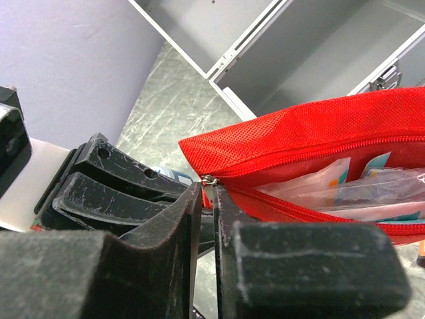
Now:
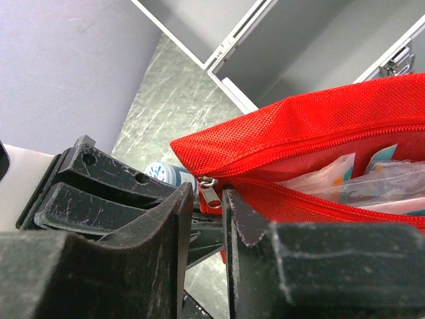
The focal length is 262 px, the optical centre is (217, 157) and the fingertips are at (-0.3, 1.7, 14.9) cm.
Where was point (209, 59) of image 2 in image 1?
[211, 69]
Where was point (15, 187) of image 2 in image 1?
[36, 175]
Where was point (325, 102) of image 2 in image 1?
[326, 111]
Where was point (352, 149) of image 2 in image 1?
[348, 155]
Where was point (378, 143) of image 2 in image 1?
[373, 151]
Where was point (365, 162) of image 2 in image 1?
[360, 167]
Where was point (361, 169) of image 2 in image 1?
[356, 174]
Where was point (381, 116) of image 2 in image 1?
[378, 126]
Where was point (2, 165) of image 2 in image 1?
[24, 154]
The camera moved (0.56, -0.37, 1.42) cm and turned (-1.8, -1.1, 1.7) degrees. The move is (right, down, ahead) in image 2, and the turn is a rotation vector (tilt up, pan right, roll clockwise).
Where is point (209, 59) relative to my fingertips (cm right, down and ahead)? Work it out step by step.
In image 1: (211, 69)
Lens distortion: small
Without the rotation = (211, 69) rotated by (1.8, 1.1, -1.7) degrees = (213, 60)
Shift in x = 213 − 209 = 4 px, too small to triangulate
Depth ≈ 33.1 cm
Right of the camera = (x − centre x) × depth / focal length = (209 − 217) × 33.1 / 262 = -1.0 cm
Down from the camera = (y − centre y) × depth / focal length = (59 − 157) × 33.1 / 262 = -12.4 cm
Offset = (right, down, depth) − fingertips = (-1.0, -12.4, 33.1) − (-0.3, 1.7, 14.9) = (-0.7, -14.1, 18.2) cm
Would the fingertips close on that exact spot? no
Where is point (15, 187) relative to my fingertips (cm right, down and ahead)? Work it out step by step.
In image 1: (36, 175)
Lens distortion: small
Without the rotation = (36, 175) rotated by (1.8, 1.1, -1.7) degrees = (44, 172)
Shift in x = 44 − 15 = 29 px
Pixels from centre = 44 − 217 = -173 px
Depth = (focal length × move right − pixels from centre × move ahead) / shift = (262 × 0.56 − (-173) × 1.42) / 29 = (146.72 − (-245.66)) / 29 = 392.38 / 29 = 13.5 cm
Right of the camera = (x − centre x) × depth / focal length = (15 − 217) × 13.5 / 262 = -10.4 cm
Down from the camera = (y − centre y) × depth / focal length = (187 − 157) × 13.5 / 262 = 1.5 cm
Offset = (right, down, depth) − fingertips = (-10.4, 1.5, 13.5) − (-0.3, 1.7, 14.9) = (-10.1, -0.2, -1.4) cm
Would the fingertips close on that exact spot? no
